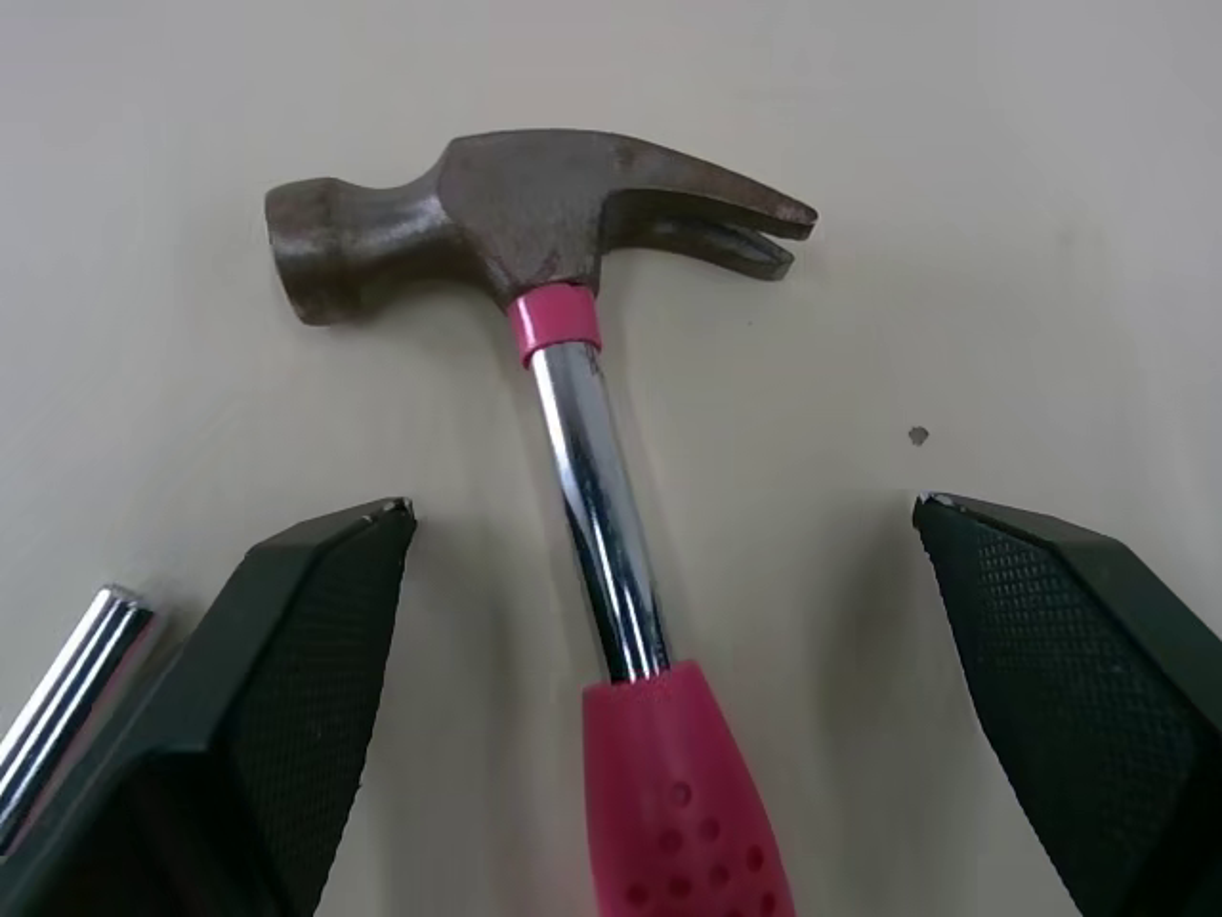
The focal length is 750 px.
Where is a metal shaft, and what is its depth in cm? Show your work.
Location: (604, 524)
Opposite edges: (559, 344), (643, 677)
Size in pixels = √((643 − 559)² + (677 − 344)²) = 343 px
True size ≈ 4.6 cm
Depth = focal length × true size ÷ size in pixels = 750 × 4.6 ÷ 343 = 10.1 cm
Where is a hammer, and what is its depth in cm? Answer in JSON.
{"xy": [520, 211], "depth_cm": 10.6}
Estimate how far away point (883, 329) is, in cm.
11.6
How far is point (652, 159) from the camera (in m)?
0.11
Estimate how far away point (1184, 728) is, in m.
0.06
